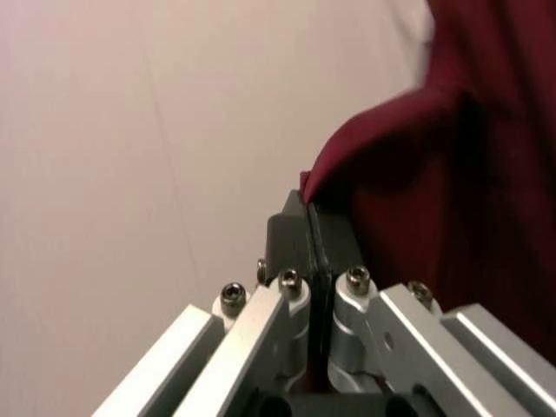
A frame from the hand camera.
- deeper of the spot at pixel (214, 286) and the spot at pixel (294, 215): spot at pixel (214, 286)
- the spot at pixel (370, 188) distance from viewpoint (cm): 13.9
- the spot at pixel (307, 218) distance from viewpoint (cm): 13.4
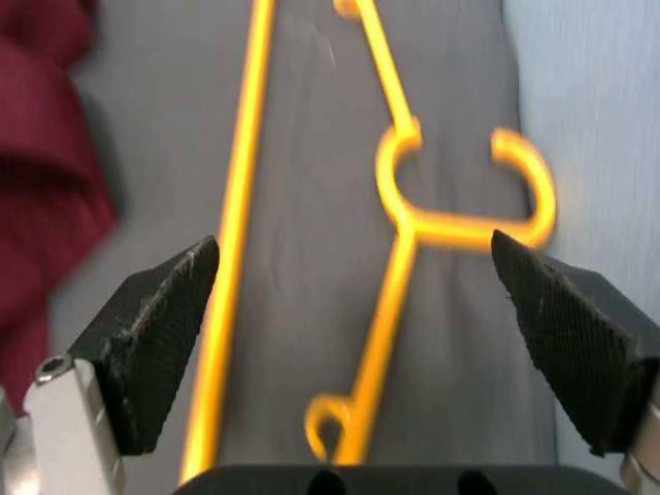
- deeper of the spot at pixel (388, 232) and the spot at pixel (592, 287): spot at pixel (388, 232)
- the spot at pixel (542, 285) distance from viewpoint (cm): 9.6
- the spot at pixel (600, 324) distance from viewpoint (cm): 7.6
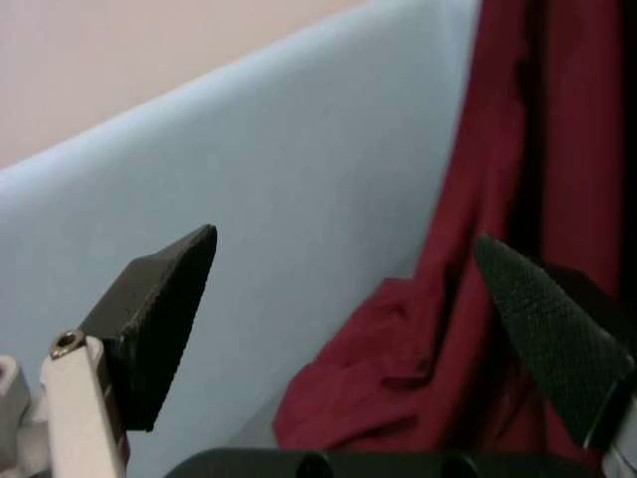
- deeper of the spot at pixel (189, 369) and the spot at pixel (535, 341): spot at pixel (189, 369)
